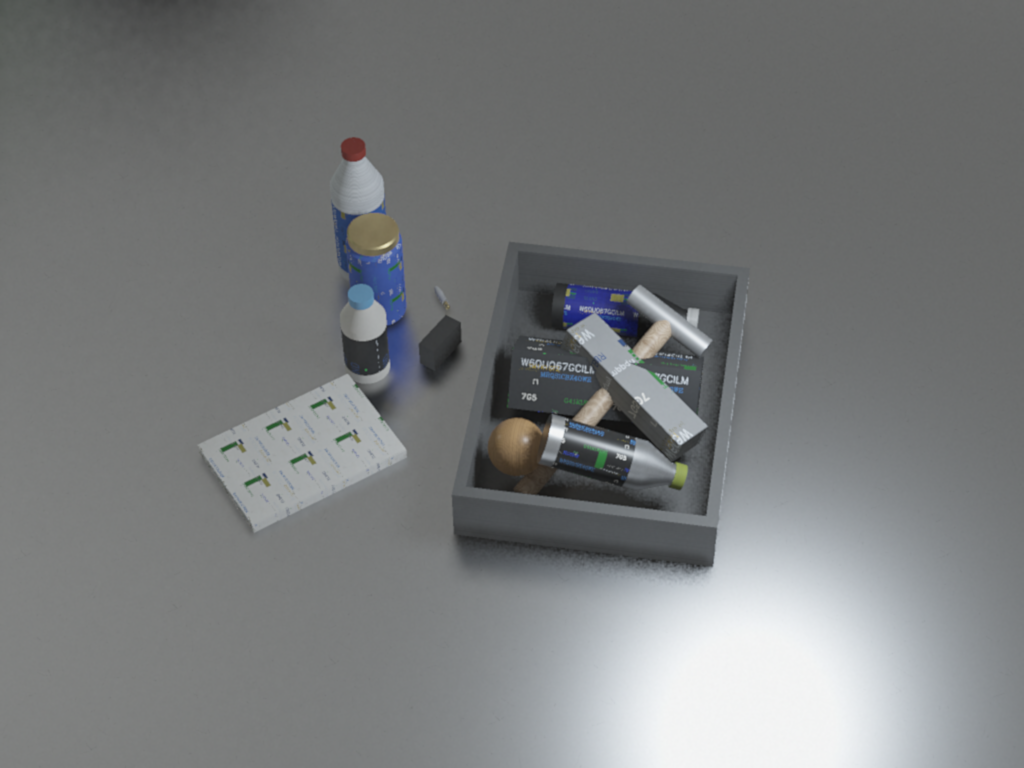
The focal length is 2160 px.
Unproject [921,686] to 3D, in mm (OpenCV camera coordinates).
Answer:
(445, 329, 2348)

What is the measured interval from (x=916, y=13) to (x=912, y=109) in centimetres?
20.2

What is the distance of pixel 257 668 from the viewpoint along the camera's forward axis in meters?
2.372

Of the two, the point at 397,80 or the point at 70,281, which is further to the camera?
the point at 397,80

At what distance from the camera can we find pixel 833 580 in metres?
2.439

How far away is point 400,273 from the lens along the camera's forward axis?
2.642m

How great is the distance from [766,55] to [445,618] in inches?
40.71

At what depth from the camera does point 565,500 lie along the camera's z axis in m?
2.423

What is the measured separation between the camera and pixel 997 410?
8.521 feet

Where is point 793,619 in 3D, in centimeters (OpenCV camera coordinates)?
(31.4, 26.3, 240.6)

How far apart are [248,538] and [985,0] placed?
136.0cm

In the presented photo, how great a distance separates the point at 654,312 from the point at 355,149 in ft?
1.346

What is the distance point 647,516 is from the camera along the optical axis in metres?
2.407

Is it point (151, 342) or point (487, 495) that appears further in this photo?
point (151, 342)

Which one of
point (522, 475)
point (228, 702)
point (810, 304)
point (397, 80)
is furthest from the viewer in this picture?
point (397, 80)

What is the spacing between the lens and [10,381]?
2.644 meters

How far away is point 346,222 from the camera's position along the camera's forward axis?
2660 mm
